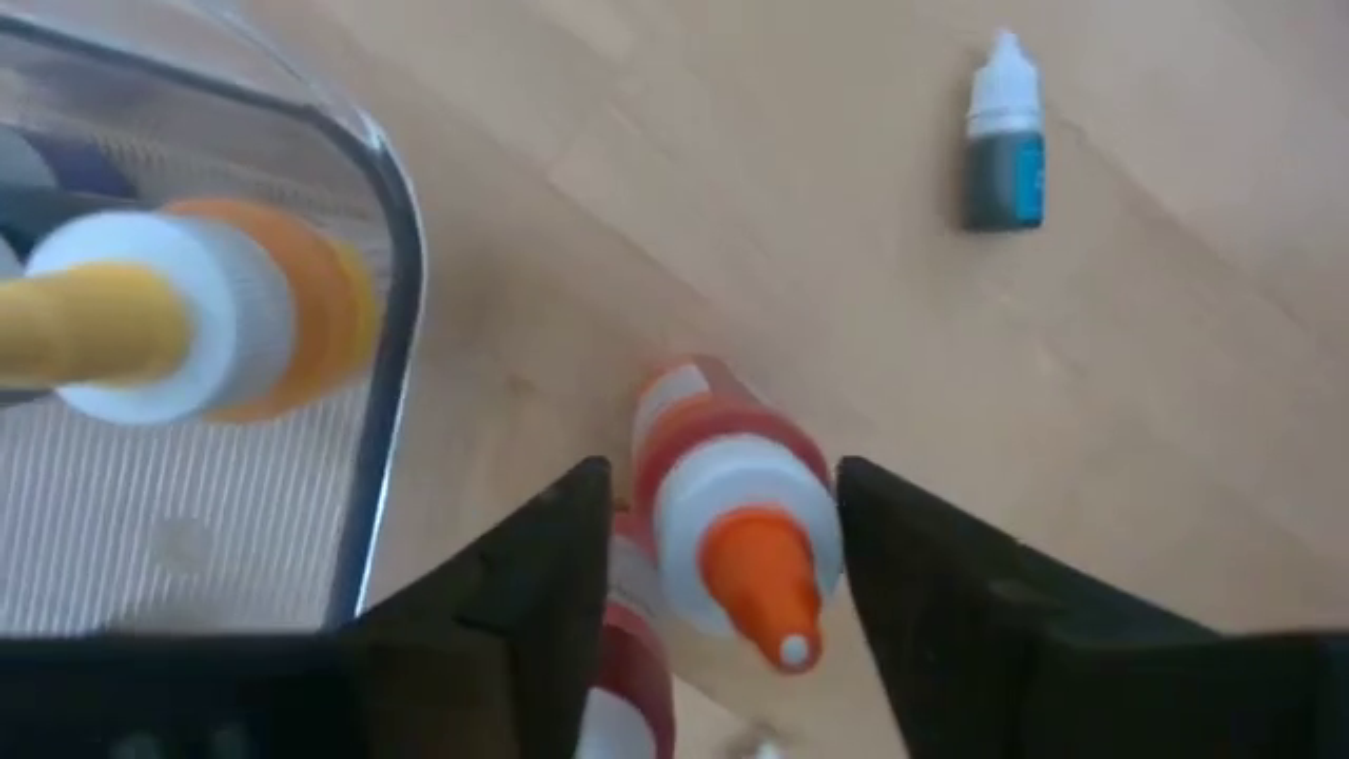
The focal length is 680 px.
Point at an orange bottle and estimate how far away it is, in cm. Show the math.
Pixel: (732, 494)
Opposite edges: (656, 533), (831, 496)
Apparent size = sqrt((831 - 656)**2 + (533 - 496)**2) = 179 px
Physical size ~ 2.6 cm
Depth = focal length * physical size / apparent size = 680 * 2.6 / 179 = 9.9 cm
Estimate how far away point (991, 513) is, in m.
0.194
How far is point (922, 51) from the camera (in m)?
0.174
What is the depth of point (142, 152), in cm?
17.1
